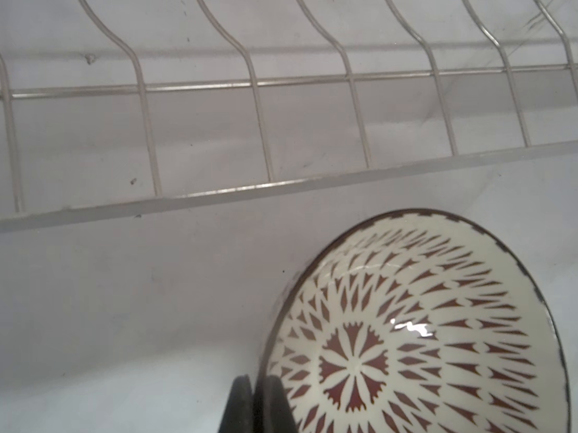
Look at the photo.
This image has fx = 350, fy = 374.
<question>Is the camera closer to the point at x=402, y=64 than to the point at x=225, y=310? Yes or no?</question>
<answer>no</answer>
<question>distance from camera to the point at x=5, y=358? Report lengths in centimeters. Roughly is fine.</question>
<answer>12 centimeters</answer>
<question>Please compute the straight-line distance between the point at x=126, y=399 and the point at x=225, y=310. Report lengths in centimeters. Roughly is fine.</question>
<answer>5 centimeters</answer>
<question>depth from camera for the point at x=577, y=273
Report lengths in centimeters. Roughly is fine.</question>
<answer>22 centimeters</answer>
